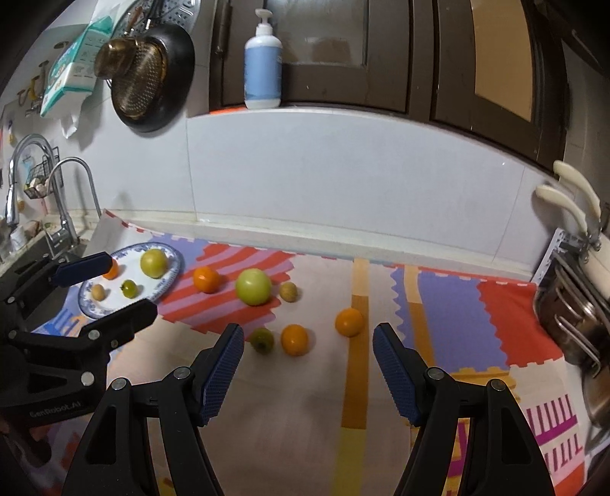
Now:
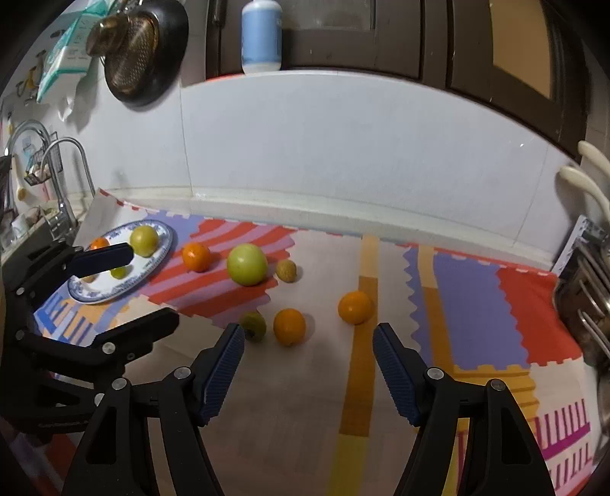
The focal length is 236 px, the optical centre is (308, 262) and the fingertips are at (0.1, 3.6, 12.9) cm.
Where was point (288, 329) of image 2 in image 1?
[293, 342]
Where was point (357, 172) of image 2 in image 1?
[349, 202]
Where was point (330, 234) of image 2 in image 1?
[325, 258]
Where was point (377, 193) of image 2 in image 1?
[366, 220]
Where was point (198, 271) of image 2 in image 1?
[208, 292]
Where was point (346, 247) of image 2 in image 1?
[340, 269]
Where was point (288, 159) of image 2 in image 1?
[287, 190]
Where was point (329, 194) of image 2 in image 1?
[323, 222]
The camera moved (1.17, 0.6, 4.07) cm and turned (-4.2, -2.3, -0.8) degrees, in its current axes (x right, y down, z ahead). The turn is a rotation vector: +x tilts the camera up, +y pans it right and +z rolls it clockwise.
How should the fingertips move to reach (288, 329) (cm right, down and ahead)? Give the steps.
In image 1: (293, 342)
Lens distortion: small
Without the rotation = (293, 342) rotated by (4.2, 2.3, 0.8) degrees = (302, 323)
Disparity in x = 302 - 288 = 14 px
Pixels from centre = 302 - 308 = -6 px
Depth = (focal length * move right - pixels from centre * move ahead) / disparity = (236 * 1.17 - (-6) * 4.07) / 14 = (276.12 - (-24.42)) / 14 = 300.54 / 14 = 21.5 cm
Right of the camera = (x - centre x) * depth / focal length = (288 - 308) * 21.5 / 236 = -1.8 cm
Down from the camera = (y - centre y) * depth / focal length = (329 - 262) * 21.5 / 236 = 6.1 cm
Offset = (right, down, depth) - fingertips = (-1.8, 6.1, 21.5) - (0.1, 3.6, 12.9) = (-1.9, 2.5, 8.6) cm
Would the fingertips close on that exact spot? no
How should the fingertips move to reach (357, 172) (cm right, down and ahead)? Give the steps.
In image 1: (349, 202)
Lens distortion: too large to triangulate
Depth ~ 30.5 cm
Right of the camera ~ 6.9 cm
Down from the camera ~ -12.5 cm
Offset = (right, down, depth) - fingertips = (6.9, -12.5, 30.5) - (0.1, 3.6, 12.9) = (6.8, -16.1, 17.6) cm
Would the fingertips close on that exact spot? no
